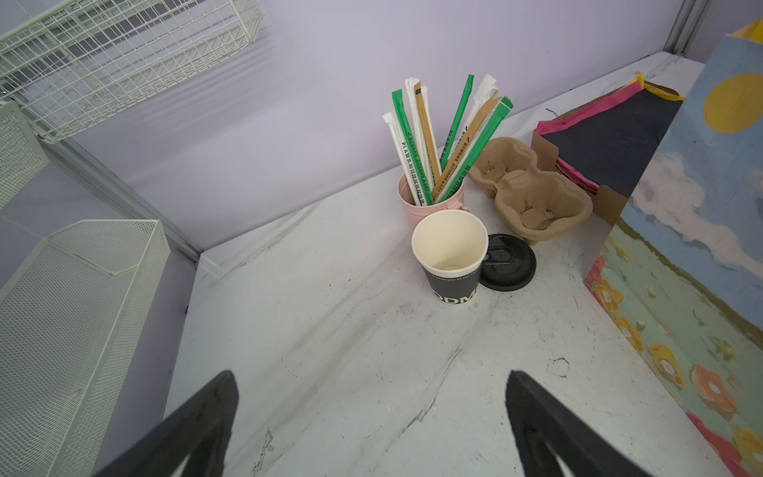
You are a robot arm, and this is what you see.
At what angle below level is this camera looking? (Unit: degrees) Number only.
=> 49
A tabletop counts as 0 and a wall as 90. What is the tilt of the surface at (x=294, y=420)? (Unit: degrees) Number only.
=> 0
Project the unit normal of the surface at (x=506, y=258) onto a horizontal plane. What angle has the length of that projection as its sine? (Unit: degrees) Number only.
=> 3
